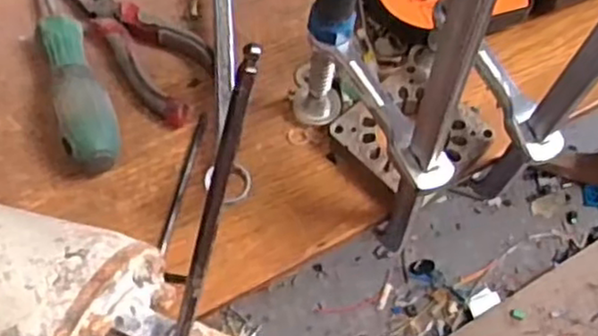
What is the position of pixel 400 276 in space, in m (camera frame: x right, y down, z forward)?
(0.168, 0.179, 1.143)

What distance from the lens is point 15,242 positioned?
1.001 feet

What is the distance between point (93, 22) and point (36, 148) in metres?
0.09

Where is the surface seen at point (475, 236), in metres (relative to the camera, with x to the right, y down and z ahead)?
(0.300, 0.117, 1.176)

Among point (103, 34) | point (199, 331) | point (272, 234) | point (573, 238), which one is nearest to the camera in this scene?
point (199, 331)

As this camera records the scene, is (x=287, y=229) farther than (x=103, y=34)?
No

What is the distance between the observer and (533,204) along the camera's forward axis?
1202mm

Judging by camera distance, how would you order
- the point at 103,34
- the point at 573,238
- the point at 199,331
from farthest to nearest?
the point at 573,238 > the point at 103,34 > the point at 199,331

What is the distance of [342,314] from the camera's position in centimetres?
112.0

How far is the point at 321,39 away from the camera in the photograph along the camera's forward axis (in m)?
0.37

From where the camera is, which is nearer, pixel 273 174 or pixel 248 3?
pixel 273 174

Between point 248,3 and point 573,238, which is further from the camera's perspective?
point 573,238

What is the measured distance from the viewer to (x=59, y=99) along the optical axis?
41.0cm

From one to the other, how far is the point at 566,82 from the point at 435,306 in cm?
82.4

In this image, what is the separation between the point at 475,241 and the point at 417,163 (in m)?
0.88

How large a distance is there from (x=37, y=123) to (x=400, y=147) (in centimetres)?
23.3

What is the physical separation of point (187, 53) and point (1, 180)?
136mm

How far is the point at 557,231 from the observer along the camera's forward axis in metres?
1.16

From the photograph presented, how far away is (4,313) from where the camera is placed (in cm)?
28.4

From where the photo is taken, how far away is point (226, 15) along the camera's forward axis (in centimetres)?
45.3

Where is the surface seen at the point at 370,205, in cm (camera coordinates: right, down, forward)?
(4.3, 2.2, 41.4)

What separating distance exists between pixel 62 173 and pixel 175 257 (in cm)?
8.9

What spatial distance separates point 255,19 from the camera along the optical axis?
1.608 ft
